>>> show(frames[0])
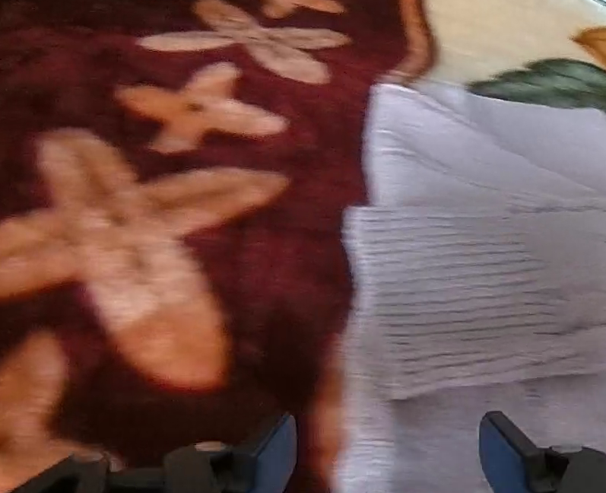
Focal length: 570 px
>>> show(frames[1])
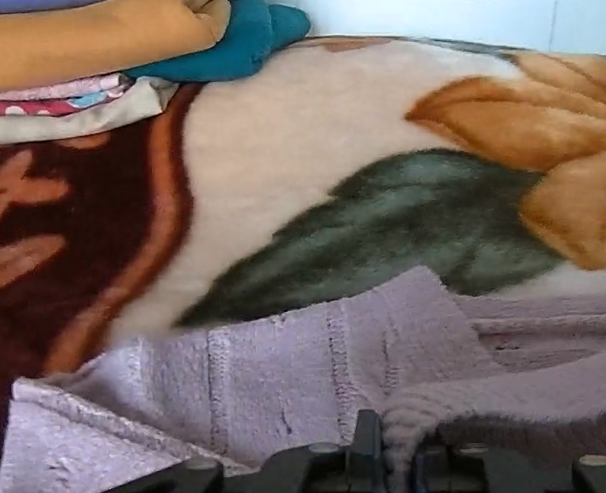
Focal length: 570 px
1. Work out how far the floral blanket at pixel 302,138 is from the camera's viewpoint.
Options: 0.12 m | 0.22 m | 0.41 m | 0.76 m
0.41 m
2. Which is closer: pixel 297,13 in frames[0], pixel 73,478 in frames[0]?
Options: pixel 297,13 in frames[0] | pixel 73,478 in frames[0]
pixel 73,478 in frames[0]
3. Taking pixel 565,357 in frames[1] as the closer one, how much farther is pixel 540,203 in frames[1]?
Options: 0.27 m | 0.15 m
0.15 m
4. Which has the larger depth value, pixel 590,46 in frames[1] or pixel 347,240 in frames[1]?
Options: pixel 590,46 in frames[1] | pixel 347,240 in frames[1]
pixel 590,46 in frames[1]
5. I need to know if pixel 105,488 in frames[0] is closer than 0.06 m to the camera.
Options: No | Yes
No
